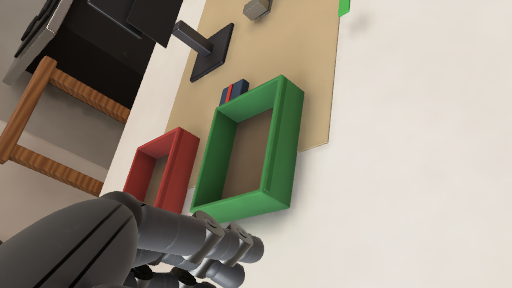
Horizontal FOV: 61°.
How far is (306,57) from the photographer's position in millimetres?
587

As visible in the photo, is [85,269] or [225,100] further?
[225,100]

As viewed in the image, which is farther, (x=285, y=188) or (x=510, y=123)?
(x=285, y=188)

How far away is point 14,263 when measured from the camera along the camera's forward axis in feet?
0.25

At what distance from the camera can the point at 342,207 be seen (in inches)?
16.66

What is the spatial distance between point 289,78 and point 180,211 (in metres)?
0.25

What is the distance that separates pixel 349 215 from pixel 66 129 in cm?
257.1

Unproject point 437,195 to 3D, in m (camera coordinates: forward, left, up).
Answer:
(0.356, -0.148, -0.042)

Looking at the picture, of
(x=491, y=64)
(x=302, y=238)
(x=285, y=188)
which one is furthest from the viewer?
(x=285, y=188)

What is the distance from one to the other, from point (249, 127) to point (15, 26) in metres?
2.55

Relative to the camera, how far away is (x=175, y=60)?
0.97 m

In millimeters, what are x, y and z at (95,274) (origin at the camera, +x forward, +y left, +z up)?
(85, 31, -25)

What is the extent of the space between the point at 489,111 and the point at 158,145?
520 millimetres

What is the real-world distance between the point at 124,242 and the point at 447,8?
1.450 ft

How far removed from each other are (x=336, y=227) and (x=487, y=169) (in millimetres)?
143

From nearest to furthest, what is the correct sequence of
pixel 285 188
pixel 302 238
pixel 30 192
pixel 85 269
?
pixel 85 269, pixel 302 238, pixel 285 188, pixel 30 192

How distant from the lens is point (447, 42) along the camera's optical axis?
1.388 ft

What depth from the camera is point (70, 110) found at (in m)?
2.71

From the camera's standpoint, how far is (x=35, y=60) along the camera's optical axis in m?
2.34

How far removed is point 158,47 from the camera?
110.6cm

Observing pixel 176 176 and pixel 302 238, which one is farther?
pixel 176 176

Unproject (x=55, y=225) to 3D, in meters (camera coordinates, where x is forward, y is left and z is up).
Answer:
(0.091, 0.042, -0.017)

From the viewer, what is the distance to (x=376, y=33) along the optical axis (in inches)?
19.97
